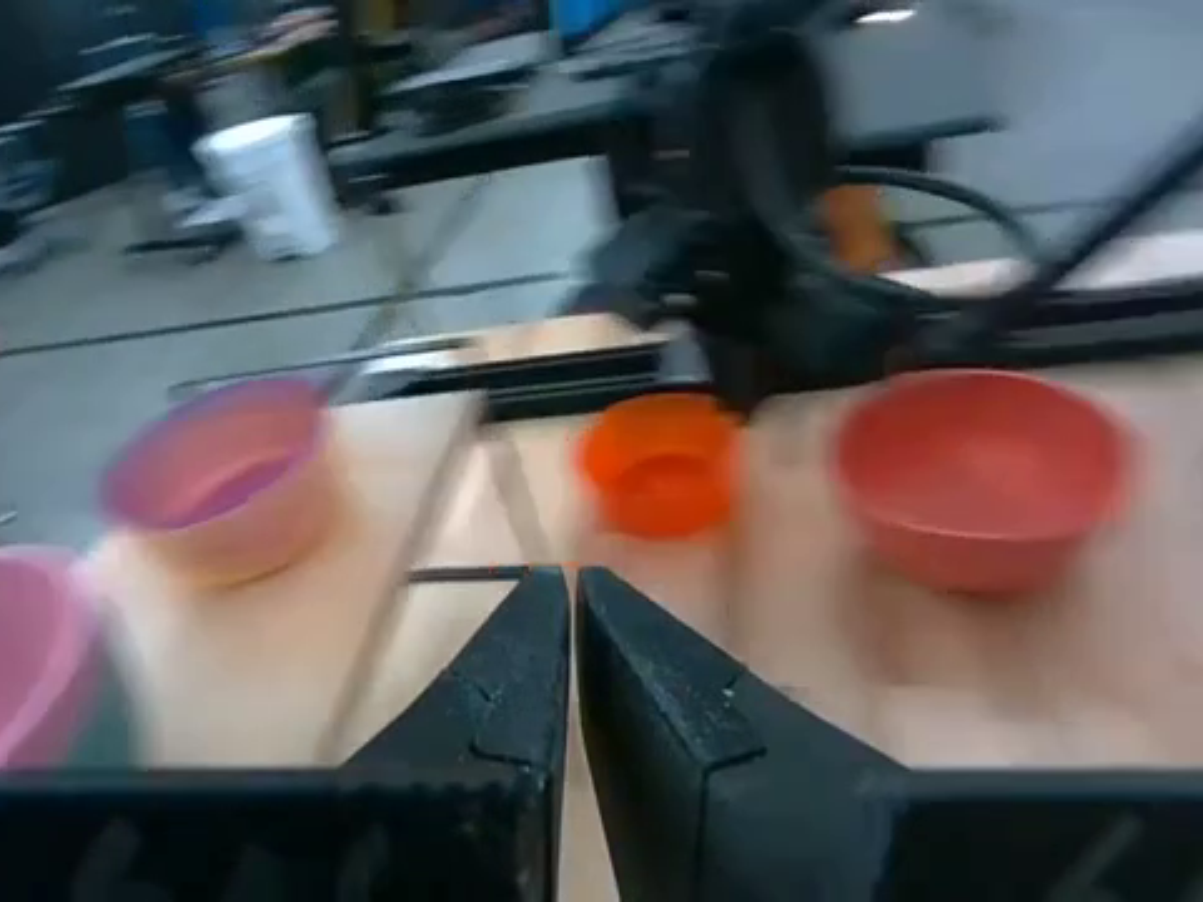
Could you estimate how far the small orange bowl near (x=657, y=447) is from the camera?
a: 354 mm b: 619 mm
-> b
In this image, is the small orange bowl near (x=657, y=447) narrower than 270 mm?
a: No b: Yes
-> b
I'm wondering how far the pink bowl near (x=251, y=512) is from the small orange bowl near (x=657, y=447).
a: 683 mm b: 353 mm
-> b
